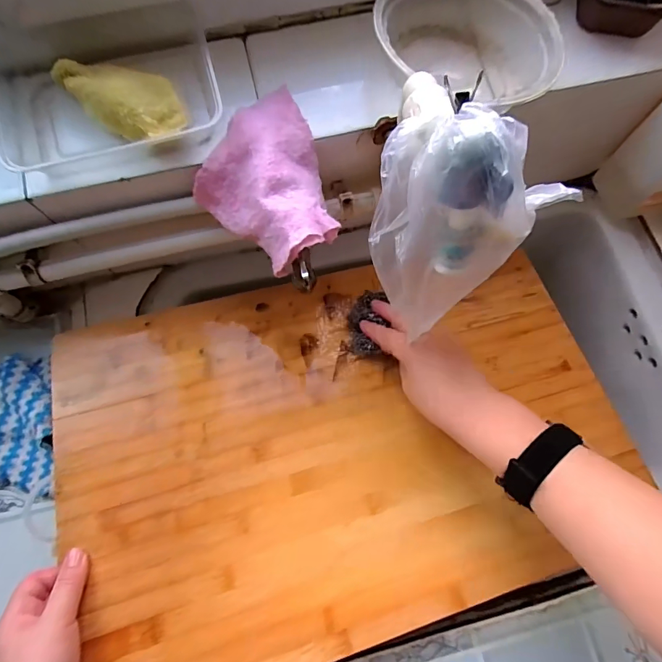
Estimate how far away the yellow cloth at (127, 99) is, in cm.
33.7
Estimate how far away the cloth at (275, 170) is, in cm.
34.8
